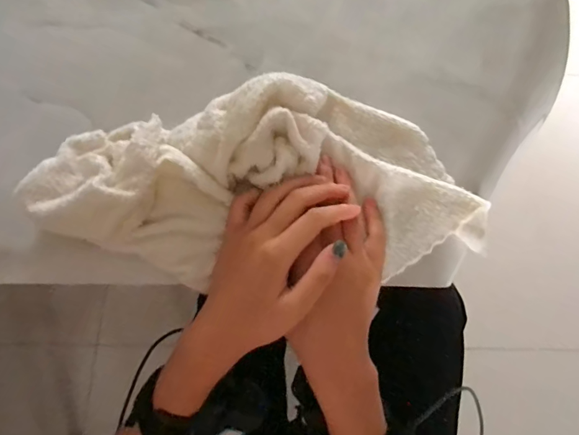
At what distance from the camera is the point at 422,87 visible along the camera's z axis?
385mm

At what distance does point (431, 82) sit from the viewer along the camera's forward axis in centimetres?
38.4

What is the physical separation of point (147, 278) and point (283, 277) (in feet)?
0.373

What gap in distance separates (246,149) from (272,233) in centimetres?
6.2

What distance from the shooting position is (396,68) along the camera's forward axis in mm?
393

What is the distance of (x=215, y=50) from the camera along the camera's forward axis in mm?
407

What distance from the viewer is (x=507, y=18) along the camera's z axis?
386mm

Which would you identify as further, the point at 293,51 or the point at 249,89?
the point at 293,51

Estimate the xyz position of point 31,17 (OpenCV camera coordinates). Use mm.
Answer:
(-249, -193, 424)

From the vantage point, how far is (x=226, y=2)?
422 mm

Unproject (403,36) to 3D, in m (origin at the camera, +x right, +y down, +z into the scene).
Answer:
(0.108, -0.170, 0.399)

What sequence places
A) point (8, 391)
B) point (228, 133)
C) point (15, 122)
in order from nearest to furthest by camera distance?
point (228, 133)
point (15, 122)
point (8, 391)

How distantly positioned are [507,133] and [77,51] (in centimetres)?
39.5

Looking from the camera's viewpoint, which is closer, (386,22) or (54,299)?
(386,22)

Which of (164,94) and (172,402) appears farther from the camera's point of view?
(164,94)

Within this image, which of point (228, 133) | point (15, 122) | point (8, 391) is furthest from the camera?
point (8, 391)

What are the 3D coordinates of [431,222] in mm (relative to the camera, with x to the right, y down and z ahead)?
(109, 4, 321)

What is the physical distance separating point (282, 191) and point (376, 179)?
0.248ft

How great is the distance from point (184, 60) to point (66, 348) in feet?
3.291

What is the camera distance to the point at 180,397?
1.018 feet

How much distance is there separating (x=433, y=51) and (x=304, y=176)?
0.608ft

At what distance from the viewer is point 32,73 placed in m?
0.400

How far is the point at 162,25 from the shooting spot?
0.418m
